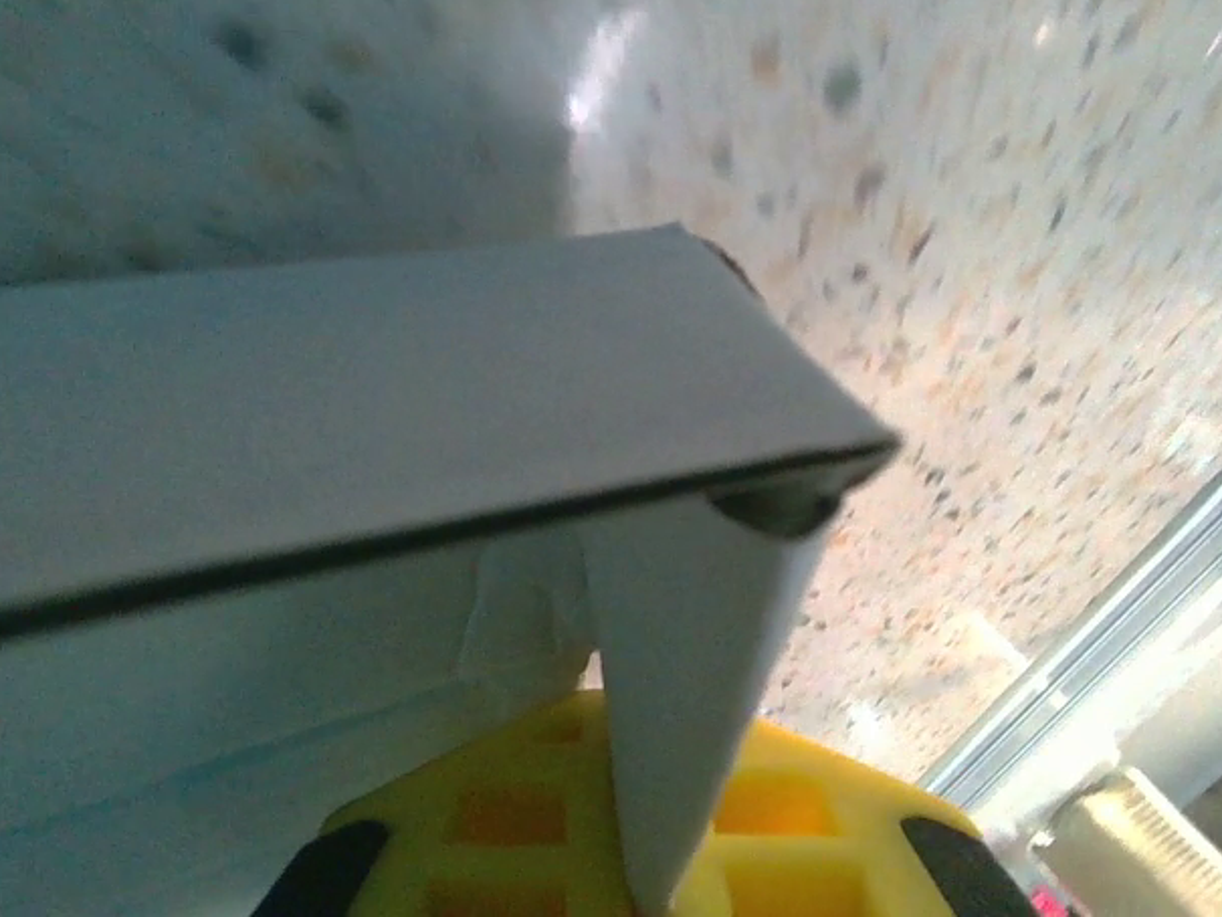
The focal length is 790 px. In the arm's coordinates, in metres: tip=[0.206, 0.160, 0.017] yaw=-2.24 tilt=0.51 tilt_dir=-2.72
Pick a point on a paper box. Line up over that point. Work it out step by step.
Paper box: pixel (320, 518)
Where the gripper would land: (609, 672)
Offset right in the picture ≈ -0.024 m
Offset up in the picture ≈ 0.060 m
Picture right, in the arm's axes = (cos(yaw), sin(yaw)) = (cos(-2.24), sin(-2.24)) = (-0.620, -0.784)
Picture up, in the arm's axes = (-sin(yaw), cos(yaw)) = (0.784, -0.620)
Move = offset right × picture right + offset up × picture up = -0.024 × (-0.620, -0.784) + 0.060 × (0.784, -0.620) = (0.062, -0.018) m
Target = tip + move = (0.206, 0.160) + (0.062, -0.018) = (0.268, 0.142) m
Length of the move = √(0.062² + (-0.018)²) = 0.065 m
Already lined up (within 0.02 m)? 0.065 ≥ 0.02, so no
